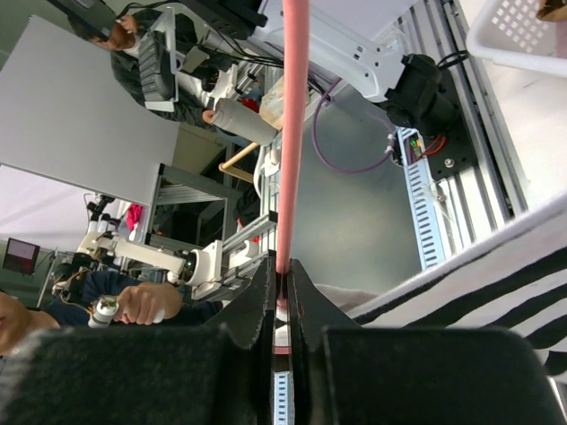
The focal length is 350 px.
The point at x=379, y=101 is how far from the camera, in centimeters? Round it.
49 cm
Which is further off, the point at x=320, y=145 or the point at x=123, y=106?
the point at x=123, y=106
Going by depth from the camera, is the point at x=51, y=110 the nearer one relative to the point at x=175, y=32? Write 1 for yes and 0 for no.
0
